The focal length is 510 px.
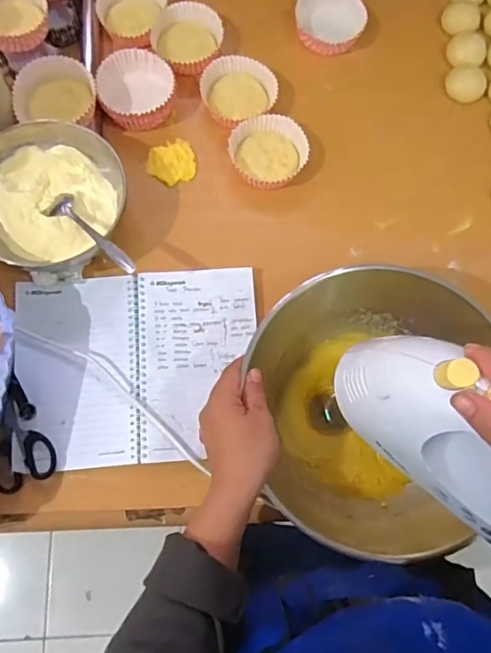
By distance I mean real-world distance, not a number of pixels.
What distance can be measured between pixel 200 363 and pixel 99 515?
18.7 centimetres

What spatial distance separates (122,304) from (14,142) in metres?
0.213

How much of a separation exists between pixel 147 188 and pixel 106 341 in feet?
0.643

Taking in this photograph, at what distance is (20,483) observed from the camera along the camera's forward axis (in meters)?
0.517

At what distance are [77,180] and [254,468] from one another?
15.16 inches

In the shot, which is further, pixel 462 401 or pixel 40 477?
pixel 40 477

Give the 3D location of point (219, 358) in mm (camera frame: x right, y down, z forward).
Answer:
(-29, 36, 562)

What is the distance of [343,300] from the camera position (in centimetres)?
56.0

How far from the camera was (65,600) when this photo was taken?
115.6cm

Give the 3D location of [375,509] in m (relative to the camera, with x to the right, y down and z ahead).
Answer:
(0.128, 0.181, 0.506)

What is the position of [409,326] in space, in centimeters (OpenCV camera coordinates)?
(17.5, 0.0, 54.6)

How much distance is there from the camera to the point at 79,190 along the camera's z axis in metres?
0.575

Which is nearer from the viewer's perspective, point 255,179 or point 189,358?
point 189,358

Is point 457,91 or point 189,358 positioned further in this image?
point 457,91

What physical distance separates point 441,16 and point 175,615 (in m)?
0.788

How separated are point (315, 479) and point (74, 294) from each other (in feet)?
1.090

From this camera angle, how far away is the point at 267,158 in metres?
0.626

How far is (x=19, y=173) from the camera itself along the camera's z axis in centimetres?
58.7

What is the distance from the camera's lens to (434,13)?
2.306ft

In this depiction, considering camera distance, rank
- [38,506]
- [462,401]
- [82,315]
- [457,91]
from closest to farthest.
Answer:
[462,401] → [38,506] → [82,315] → [457,91]

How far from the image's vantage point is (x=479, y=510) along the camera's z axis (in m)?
0.337

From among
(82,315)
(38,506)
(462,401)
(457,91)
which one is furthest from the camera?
(457,91)

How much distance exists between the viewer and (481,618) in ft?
0.975
